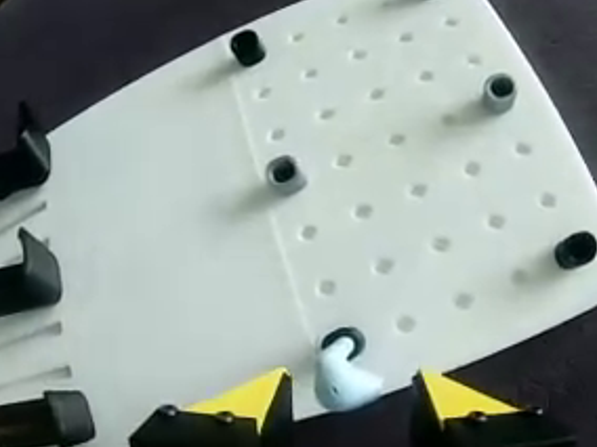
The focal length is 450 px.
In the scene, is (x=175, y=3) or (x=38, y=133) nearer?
(x=38, y=133)

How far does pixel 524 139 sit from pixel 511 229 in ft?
0.110

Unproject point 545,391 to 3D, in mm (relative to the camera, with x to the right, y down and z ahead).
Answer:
(81, 58, 125)

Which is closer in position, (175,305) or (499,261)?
(499,261)

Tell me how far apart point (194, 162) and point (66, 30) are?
6.27 inches

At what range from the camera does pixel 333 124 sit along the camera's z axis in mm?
160

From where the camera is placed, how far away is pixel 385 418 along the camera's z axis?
138 millimetres

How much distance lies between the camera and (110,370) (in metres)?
0.164

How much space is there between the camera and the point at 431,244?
0.462ft

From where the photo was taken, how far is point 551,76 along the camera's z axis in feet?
0.484

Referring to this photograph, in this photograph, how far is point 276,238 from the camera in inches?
6.15

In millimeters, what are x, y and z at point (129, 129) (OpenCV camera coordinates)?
(-77, -42, 188)

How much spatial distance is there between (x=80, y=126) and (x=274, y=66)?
0.102 m

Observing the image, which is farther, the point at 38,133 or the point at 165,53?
the point at 165,53

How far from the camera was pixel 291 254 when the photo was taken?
15.3cm

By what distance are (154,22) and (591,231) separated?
22.5 cm

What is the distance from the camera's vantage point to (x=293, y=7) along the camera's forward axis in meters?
0.180

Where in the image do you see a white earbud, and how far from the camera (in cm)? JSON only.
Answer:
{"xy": [343, 380], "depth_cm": 10.6}
